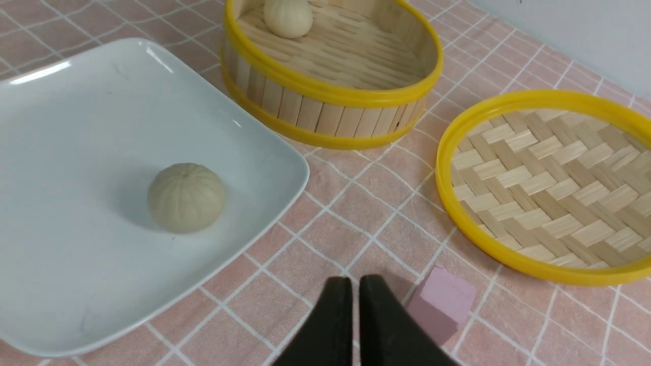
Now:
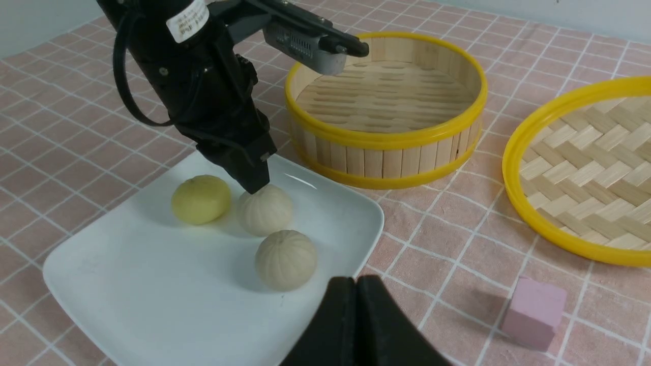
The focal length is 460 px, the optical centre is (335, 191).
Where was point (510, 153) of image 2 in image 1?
[448, 139]
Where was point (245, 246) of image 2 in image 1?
[140, 172]
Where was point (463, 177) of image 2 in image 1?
[396, 152]
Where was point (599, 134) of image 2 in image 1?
[534, 140]
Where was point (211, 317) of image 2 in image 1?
[80, 245]
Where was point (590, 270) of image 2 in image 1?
[497, 272]
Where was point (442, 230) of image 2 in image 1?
[365, 201]
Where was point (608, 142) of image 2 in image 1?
[541, 150]
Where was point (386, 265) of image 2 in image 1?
[299, 226]
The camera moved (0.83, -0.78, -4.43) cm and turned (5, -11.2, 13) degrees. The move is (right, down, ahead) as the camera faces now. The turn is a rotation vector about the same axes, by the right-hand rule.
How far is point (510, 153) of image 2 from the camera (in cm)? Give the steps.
Same point in image 1: (448, 139)
Lens distortion: small
With the camera's turn undone = (448, 139) rotated by (-5, 11.2, -13) degrees = (536, 141)
Disparity in x = 536 - 510 = 26 px
Pixels from centre = 536 - 335 = 201 px
Depth = (focal length * move right - pixels from centre * move ahead) / disparity = (460 * 0.83 - 201 * (-4.43)) / 26 = (381.8 - (-890.43)) / 26 = 1272.23 / 26 = 48.9 cm
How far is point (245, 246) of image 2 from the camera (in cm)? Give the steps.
Same point in image 1: (140, 172)
Lens distortion: small
With the camera's turn undone = (140, 172) rotated by (-5, 11.2, -13) degrees = (243, 244)
Disparity in x = 243 - 245 = -2 px, too small to triangulate
Estimated depth: about 43.1 cm
